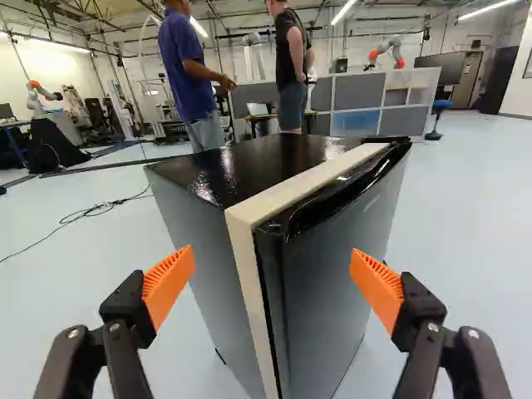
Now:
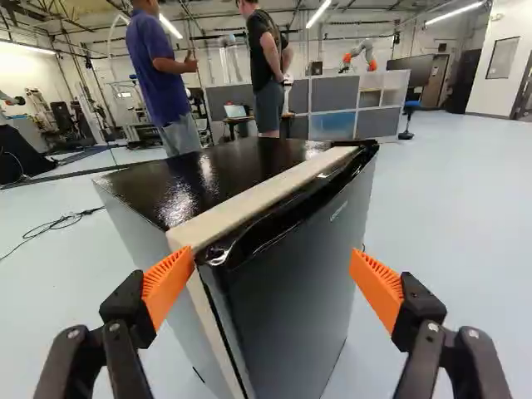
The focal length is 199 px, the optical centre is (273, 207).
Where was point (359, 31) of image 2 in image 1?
[386, 27]
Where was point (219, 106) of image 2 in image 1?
[242, 104]
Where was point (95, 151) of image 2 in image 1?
[124, 146]
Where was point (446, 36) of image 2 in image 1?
[481, 32]
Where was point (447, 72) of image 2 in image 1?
[480, 70]
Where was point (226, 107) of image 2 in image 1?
[249, 105]
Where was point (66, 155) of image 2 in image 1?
[99, 148]
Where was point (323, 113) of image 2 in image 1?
[346, 111]
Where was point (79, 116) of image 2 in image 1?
[110, 112]
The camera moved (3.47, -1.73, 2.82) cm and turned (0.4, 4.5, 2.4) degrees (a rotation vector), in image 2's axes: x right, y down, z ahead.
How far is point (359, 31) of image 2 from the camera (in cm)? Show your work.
Match in image 1: (386, 27)
Lens distortion: small
Without the rotation = (386, 27) rotated by (-0.4, -4.5, -2.4) degrees = (358, 32)
Disparity in x = 358 - 359 = -1 px, too small to triangulate
Depth by eye ≈ 673.6 cm
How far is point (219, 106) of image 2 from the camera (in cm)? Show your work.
Match in image 1: (242, 104)
Lens distortion: small
Without the rotation = (242, 104) rotated by (-0.4, -4.5, -2.4) degrees = (222, 106)
Disparity in x = 222 - 219 = 3 px, too small to triangulate
Depth by eye ≈ 300.2 cm
